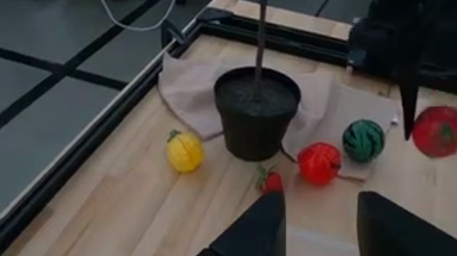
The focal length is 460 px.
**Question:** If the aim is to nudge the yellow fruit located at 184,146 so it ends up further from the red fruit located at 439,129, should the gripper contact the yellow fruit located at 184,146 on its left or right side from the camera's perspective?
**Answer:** right

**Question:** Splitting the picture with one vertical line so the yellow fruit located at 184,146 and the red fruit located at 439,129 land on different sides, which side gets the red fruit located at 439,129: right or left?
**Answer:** right

